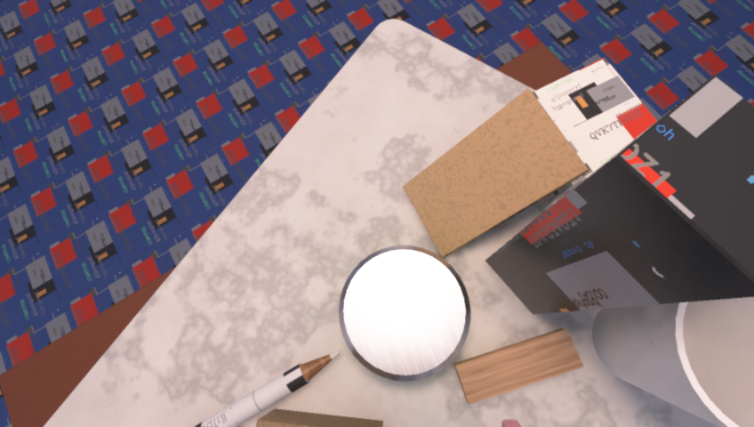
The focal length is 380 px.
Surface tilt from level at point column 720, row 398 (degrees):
83
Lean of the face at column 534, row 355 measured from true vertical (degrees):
90
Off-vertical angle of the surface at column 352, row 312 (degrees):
90
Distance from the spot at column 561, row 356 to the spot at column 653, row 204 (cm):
18
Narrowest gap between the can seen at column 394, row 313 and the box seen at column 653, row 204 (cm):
3
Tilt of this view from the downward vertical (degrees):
17
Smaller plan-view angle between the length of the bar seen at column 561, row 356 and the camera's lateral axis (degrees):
17
